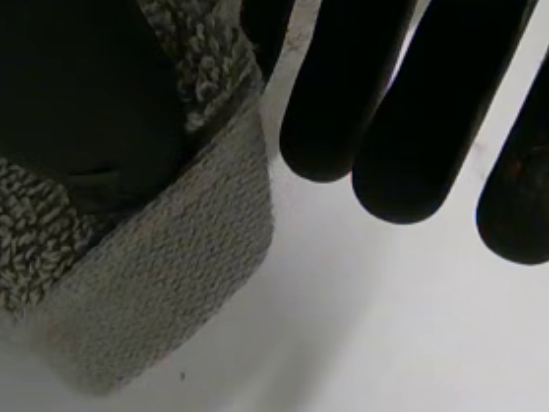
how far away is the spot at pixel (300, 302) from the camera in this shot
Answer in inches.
Around 8.5 inches.
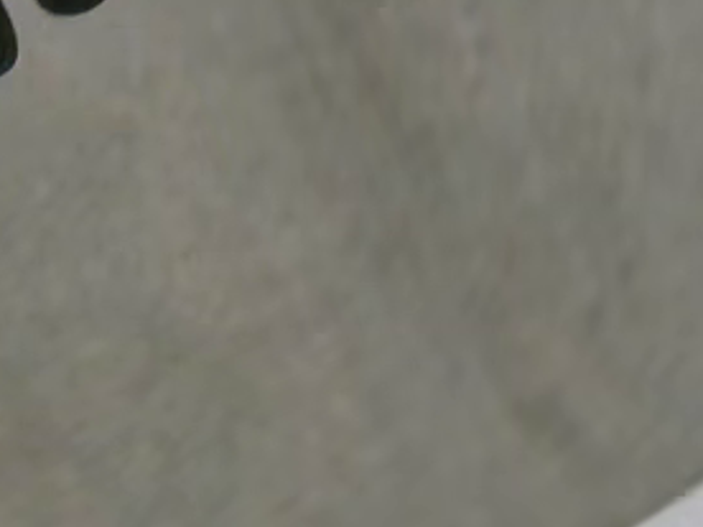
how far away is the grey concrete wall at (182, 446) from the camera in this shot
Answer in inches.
Around 25.0 inches.
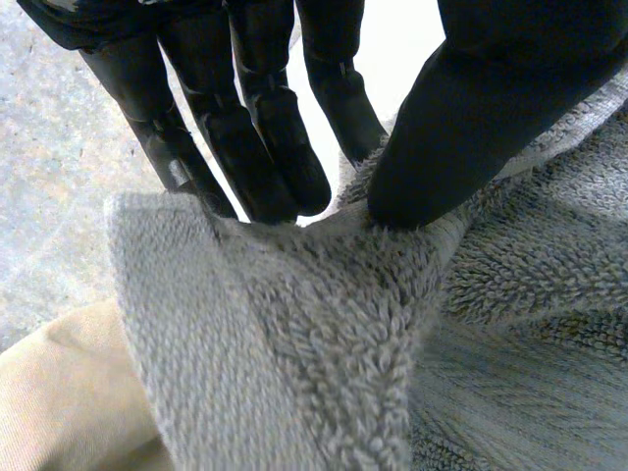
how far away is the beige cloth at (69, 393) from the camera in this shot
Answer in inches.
Around 6.2 inches.
